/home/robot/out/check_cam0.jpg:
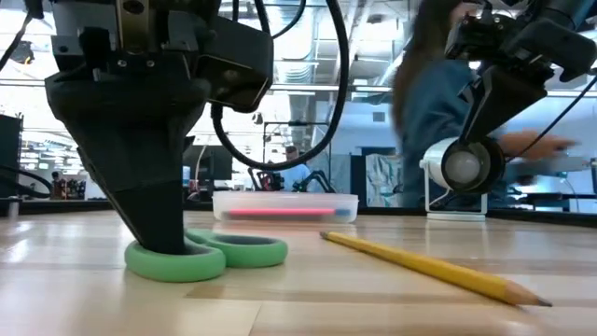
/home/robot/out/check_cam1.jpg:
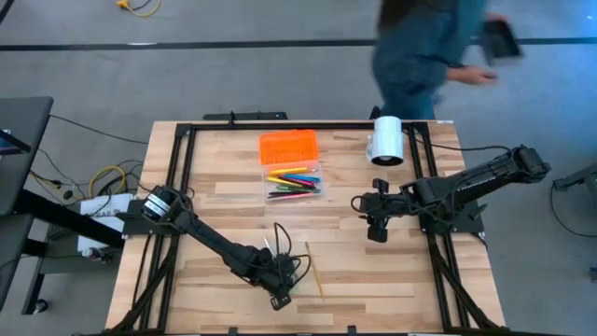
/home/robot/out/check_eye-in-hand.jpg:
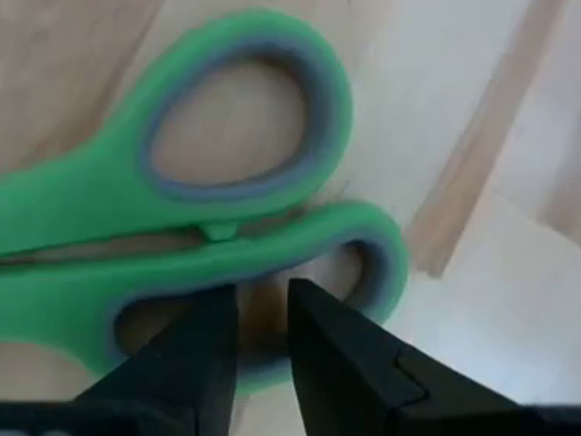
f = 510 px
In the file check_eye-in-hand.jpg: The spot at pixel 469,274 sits 0.105 m from the camera.
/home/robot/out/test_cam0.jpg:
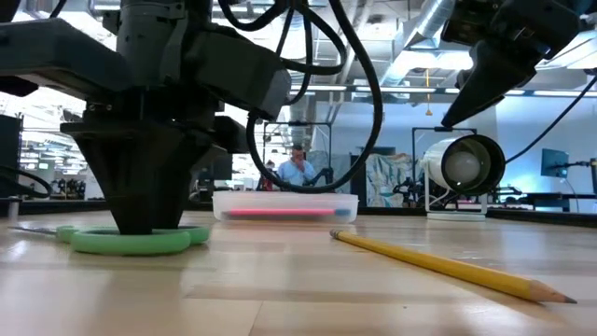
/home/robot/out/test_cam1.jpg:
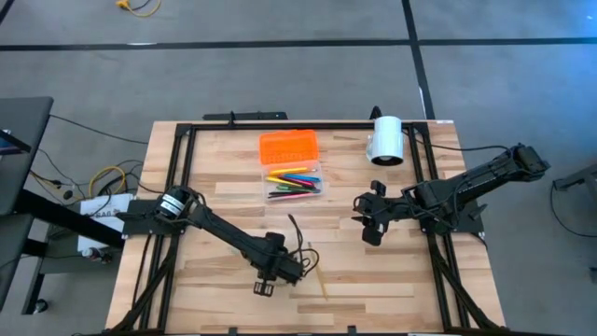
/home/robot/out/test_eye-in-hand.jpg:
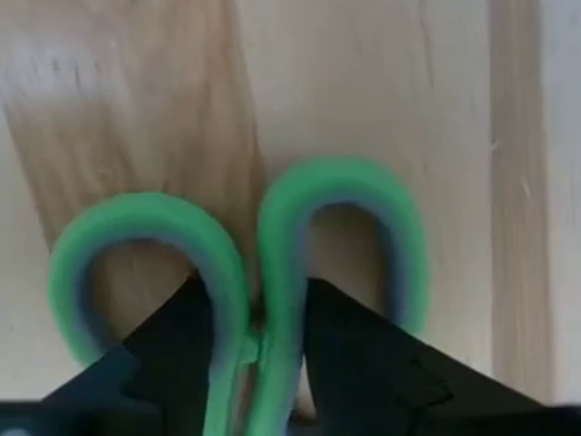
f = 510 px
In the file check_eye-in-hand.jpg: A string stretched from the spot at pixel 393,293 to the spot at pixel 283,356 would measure 0.024 m.
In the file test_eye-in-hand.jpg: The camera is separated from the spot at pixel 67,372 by 0.090 m.
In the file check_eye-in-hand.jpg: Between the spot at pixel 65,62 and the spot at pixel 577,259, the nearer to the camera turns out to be the spot at pixel 65,62.
